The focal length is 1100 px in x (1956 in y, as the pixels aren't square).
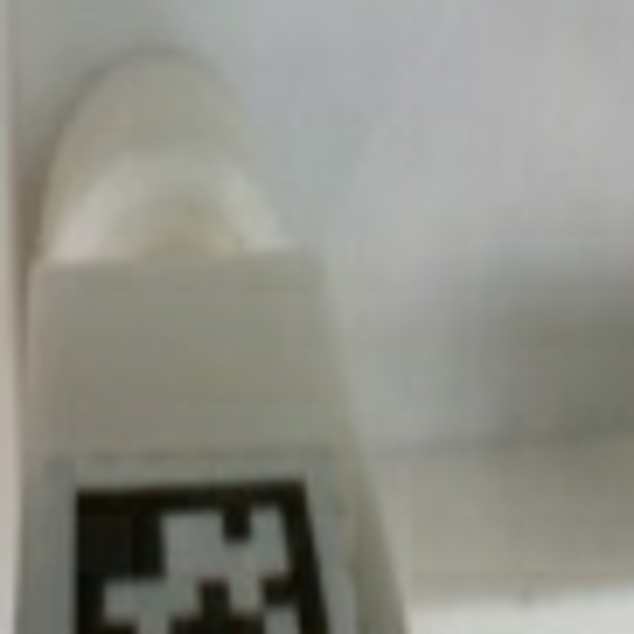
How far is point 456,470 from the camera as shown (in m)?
0.168

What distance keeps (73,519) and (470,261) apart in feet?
0.315

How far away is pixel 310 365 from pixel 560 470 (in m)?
0.091

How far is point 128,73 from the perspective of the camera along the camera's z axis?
0.480 feet

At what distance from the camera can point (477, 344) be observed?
0.548 feet

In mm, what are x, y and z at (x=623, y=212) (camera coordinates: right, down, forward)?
(43, -9, 168)

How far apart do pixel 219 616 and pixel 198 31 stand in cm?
8.3

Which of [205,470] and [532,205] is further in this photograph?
[532,205]

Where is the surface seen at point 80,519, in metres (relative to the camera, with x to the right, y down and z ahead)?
(-0.017, 0.008, 0.077)

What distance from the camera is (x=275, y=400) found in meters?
0.086

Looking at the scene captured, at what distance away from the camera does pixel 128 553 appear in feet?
0.250

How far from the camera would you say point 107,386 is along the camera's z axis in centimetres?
8.6

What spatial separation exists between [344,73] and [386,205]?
1.3 cm

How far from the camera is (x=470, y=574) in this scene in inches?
6.37

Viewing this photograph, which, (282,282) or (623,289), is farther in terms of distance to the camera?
(623,289)

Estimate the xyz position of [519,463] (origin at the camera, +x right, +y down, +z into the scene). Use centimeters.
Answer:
(2.9, 1.2, 17.1)

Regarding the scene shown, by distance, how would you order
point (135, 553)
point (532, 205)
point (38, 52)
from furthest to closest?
point (532, 205), point (38, 52), point (135, 553)

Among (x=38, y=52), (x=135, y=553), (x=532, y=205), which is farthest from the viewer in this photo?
(x=532, y=205)

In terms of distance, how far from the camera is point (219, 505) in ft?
0.261

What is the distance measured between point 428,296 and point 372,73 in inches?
0.83

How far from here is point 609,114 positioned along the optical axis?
0.539 ft

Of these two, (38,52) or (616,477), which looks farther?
(616,477)

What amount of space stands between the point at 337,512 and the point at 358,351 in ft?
0.274
